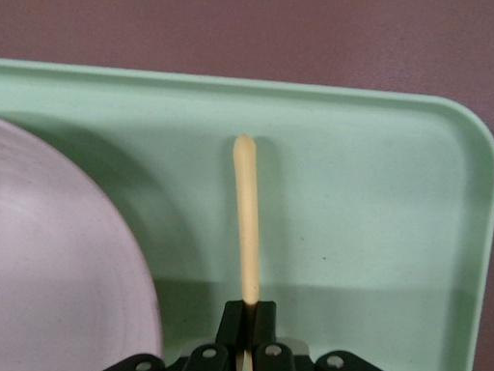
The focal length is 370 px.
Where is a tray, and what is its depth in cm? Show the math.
Location: (379, 184)
Edge pixels: (198, 336), (239, 79)
Size in the image = sqrt((239 - 198)**2 + (336 - 79)**2) = 260 px
Physical size ~ 12.3 cm
Depth = focal length * physical size / size in the image = 370 * 12.3 / 260 = 17.5 cm
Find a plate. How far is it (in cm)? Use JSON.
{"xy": [62, 302], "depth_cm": 18.0}
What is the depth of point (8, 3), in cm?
17.2
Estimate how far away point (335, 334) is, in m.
0.180
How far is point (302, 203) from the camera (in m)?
0.174
